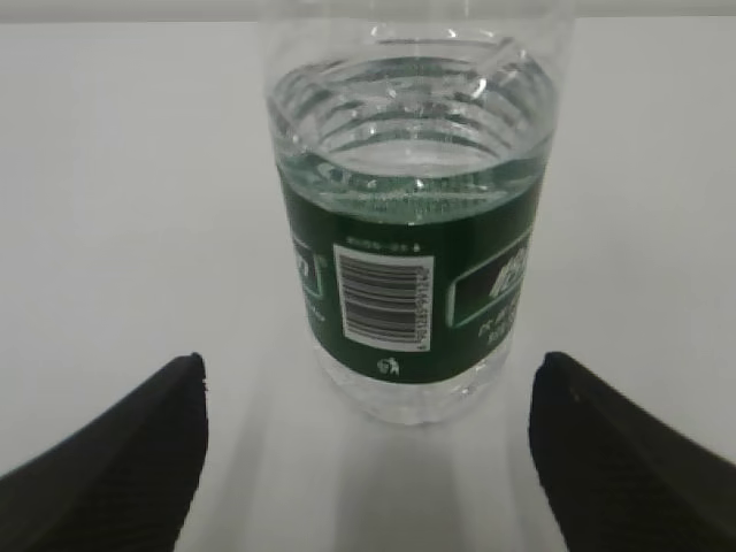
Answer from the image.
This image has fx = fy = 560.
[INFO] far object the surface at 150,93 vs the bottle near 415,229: surface at 150,93
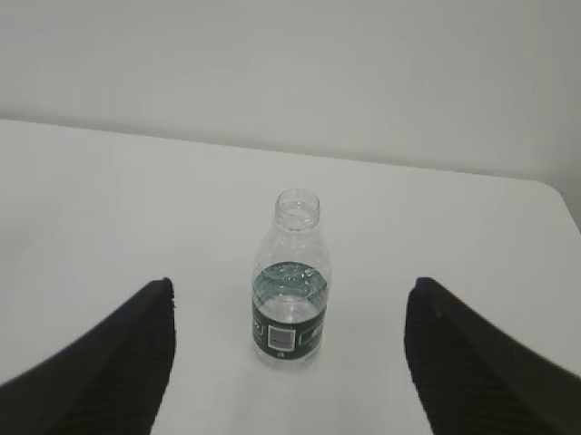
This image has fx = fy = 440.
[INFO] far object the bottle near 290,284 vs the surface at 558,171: surface at 558,171
